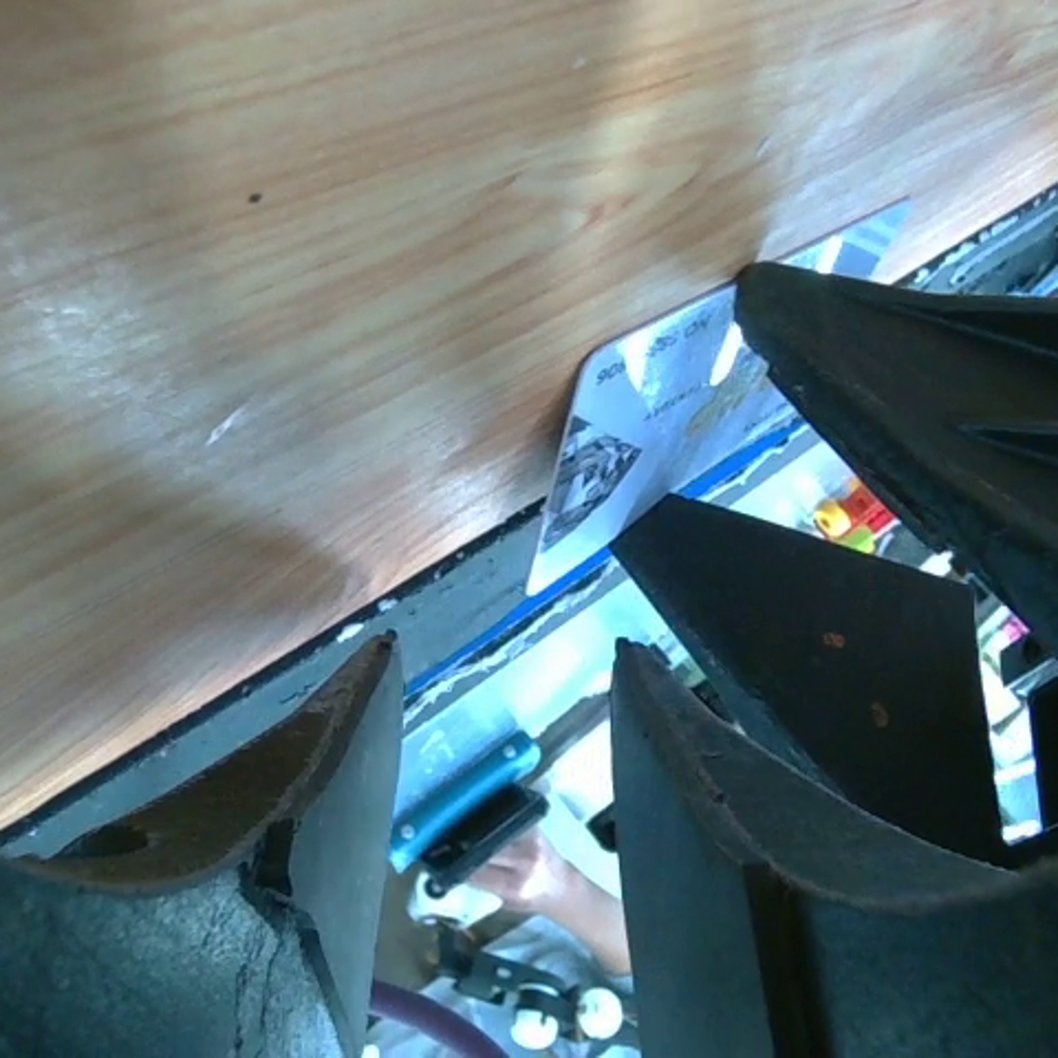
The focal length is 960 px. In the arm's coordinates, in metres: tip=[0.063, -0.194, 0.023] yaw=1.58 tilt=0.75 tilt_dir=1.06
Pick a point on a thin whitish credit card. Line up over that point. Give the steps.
Thin whitish credit card: pixel (675, 402)
Spot straight below the gripper: (428, 553)
Offset right in the image: about 0.048 m
Offset up in the image: about 0.004 m
Image right, in the arm's axes = (cos(yaw), sin(yaw)) = (cos(1.58), sin(1.58)) = (-0.009, 1.000)
Image up, in the arm's axes = (-sin(yaw), cos(yaw)) = (-1.000, -0.009)
Move = offset right * image right + offset up * image up = 0.048 * (-0.009, 1.000) + 0.004 * (-1.000, -0.009) = (-0.004, 0.048) m
New position = tip + move = (0.063, -0.194) + (-0.004, 0.048) = (0.059, -0.146) m
Distance to move = sqrt((-0.004)^2 + 0.048^2) = 0.048 m
Lined up before moving (within 0.02 m)? 0.048 >= 0.02, so no
